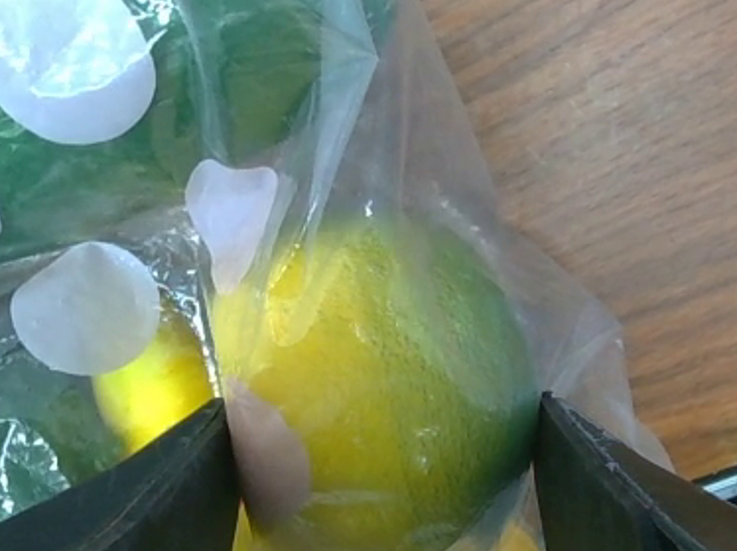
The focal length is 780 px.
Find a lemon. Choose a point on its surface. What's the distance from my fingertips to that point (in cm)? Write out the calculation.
Where the fingertips would meet: pixel (388, 416), depth ≈ 14.9 cm
Lemon: pixel (377, 331), depth ≈ 12.6 cm
Ahead = object depth - fingertip depth = 12.6 - 14.9 = -2.3 cm
Right of the fingertips ≈ -0.2 cm
Down from the fingertips ≈ -1.7 cm
Distance = sqrt(ahead^2 + right^2 + down^2) = sqrt((-2.3)^2 + (-0.2)^2 + (-1.7)^2) = 2.9 cm
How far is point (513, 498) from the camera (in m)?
0.144
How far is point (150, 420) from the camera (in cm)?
17.3
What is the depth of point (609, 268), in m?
0.183
